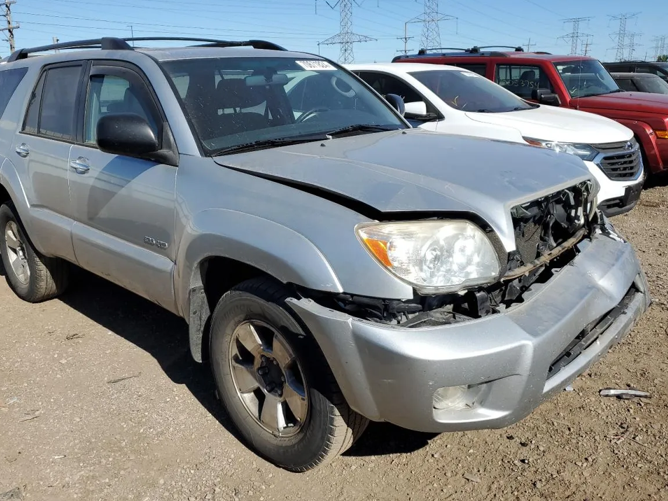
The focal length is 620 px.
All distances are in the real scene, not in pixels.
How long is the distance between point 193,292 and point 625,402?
2.28 m

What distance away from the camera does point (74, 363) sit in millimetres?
3988

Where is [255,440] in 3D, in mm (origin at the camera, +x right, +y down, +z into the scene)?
(-369, 891, 2921)

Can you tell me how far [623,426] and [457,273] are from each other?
55.4 inches

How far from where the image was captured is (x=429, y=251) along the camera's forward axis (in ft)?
7.65

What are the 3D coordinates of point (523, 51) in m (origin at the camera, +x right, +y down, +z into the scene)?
(3.12, -3.28, 10.29)

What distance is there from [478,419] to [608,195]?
479 centimetres

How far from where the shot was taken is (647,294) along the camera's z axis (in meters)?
3.17

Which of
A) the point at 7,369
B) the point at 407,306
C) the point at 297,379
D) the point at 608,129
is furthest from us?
the point at 608,129

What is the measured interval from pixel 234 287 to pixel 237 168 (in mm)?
553

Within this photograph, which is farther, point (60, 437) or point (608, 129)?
point (608, 129)

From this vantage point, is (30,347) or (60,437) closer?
(60,437)

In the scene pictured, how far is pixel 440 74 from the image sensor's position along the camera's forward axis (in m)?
7.63

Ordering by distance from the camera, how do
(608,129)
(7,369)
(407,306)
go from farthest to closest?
(608,129) > (7,369) > (407,306)

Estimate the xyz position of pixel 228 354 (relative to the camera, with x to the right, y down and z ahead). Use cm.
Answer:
(-50, 49, 294)

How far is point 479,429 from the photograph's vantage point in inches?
93.4

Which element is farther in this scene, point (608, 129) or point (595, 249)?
point (608, 129)

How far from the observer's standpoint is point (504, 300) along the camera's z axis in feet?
8.12

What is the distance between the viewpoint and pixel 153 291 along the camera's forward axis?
338 centimetres

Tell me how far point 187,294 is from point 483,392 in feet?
4.94

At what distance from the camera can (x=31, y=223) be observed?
4.34 m

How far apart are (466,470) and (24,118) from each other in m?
3.79

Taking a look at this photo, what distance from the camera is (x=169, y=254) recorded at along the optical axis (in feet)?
10.4
